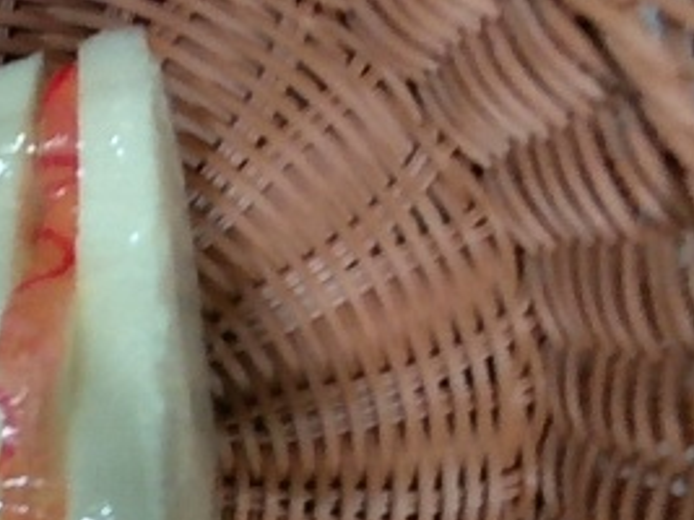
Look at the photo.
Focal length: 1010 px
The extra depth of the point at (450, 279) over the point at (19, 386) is 0.064 m.
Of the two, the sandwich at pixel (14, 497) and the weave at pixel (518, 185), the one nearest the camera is the sandwich.
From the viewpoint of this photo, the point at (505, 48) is 0.156 m away.
